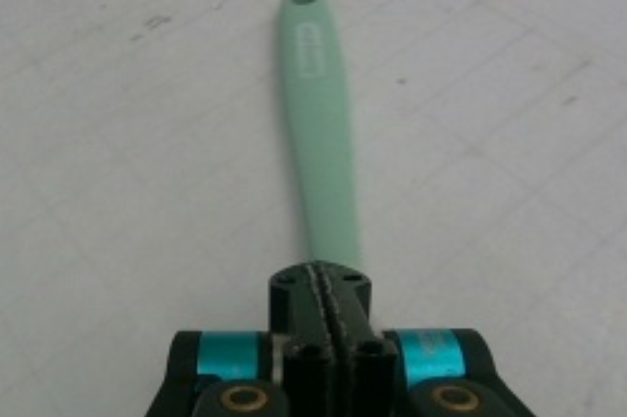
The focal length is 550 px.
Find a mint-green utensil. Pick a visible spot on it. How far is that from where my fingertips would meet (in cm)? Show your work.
Where the fingertips would meet: pixel (301, 321), depth ≈ 11.2 cm
Mint-green utensil: pixel (314, 127), depth ≈ 15.0 cm
Forward = object depth − fingertip depth = 15.0 − 11.2 = 3.8 cm
Right of the fingertips ≈ 0.7 cm
Down from the fingertips ≈ -5.1 cm
Total distance = √(forward² + right² + down²) = √(3.8² + 0.7² + (-5.1)²) = 6.4 cm
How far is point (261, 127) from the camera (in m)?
0.153
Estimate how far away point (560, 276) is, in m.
0.122
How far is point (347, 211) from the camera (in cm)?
13.5
